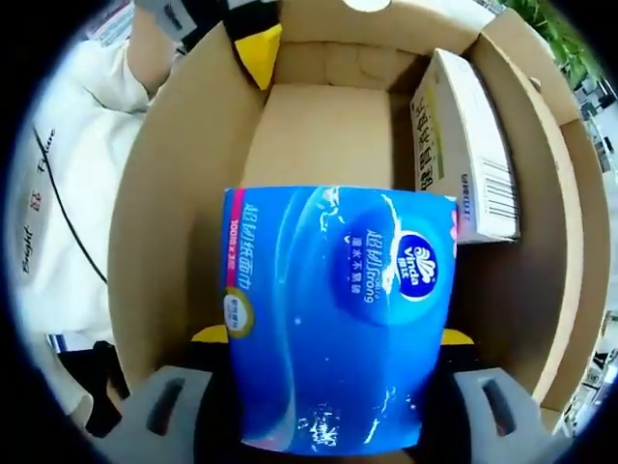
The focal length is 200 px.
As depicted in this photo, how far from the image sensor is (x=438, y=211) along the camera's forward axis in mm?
68

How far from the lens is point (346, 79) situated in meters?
0.128

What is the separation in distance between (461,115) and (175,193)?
13.1cm

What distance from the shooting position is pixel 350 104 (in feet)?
0.441

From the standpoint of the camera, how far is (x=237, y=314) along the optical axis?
6.4cm

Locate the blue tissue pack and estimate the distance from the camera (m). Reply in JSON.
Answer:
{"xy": [338, 319], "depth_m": 0.062}

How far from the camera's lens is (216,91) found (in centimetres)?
7.4

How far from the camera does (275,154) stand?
0.130 metres

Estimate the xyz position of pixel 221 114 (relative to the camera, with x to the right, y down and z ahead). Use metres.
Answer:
(-0.056, -0.066, 0.086)

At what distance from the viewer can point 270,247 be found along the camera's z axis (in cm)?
6.6

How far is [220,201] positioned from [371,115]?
0.402ft

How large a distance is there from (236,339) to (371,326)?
0.160 ft

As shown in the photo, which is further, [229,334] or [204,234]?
[204,234]

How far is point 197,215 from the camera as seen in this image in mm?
86

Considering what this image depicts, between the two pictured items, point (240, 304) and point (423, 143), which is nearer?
point (240, 304)

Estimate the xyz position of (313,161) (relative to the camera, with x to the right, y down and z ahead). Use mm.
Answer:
(-8, -49, 129)

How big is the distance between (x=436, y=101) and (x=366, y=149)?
0.060 meters

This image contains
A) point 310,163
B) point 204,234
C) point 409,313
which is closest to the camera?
point 409,313
